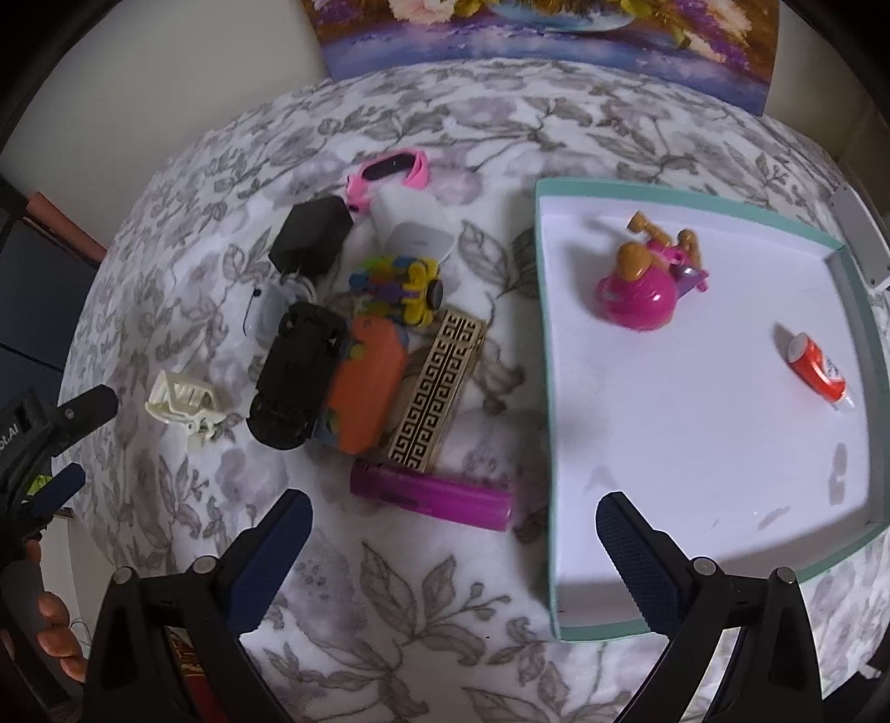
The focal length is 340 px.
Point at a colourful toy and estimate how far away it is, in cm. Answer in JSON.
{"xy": [403, 287], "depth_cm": 15.6}
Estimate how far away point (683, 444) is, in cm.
14.2
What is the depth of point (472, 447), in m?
0.16
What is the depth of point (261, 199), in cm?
23.8
